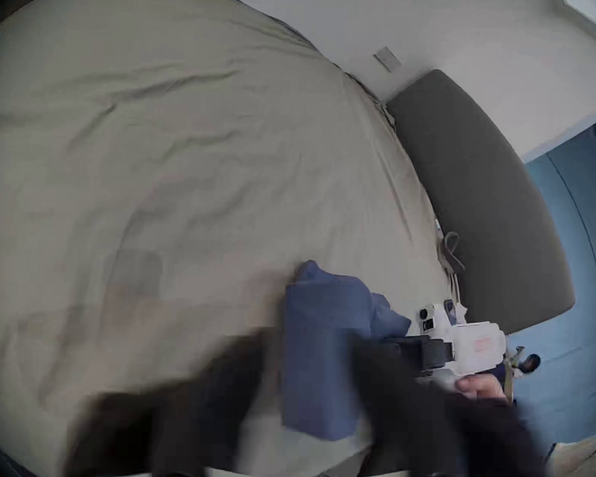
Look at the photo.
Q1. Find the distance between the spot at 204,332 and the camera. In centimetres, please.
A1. That's 14.8 centimetres.

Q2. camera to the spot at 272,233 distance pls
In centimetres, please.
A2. Roughly 23.2 centimetres from the viewpoint.

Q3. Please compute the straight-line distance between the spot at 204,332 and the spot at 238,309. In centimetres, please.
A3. 3.6 centimetres or so.

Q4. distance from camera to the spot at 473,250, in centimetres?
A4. I'd estimate 68.9 centimetres.

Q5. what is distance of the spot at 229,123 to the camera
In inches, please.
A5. It's 10.0 inches away.

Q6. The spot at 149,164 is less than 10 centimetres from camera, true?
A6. No

